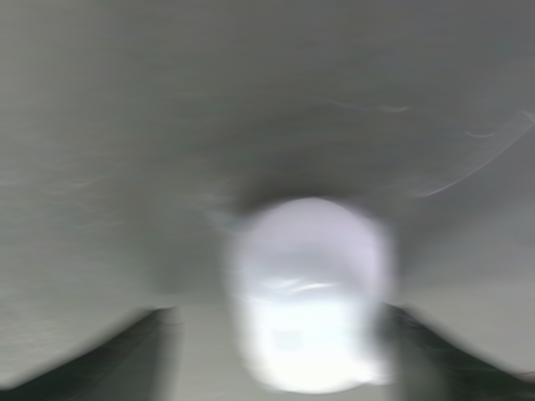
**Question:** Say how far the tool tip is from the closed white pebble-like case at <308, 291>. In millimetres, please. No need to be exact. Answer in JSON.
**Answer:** {"value_mm": 30}

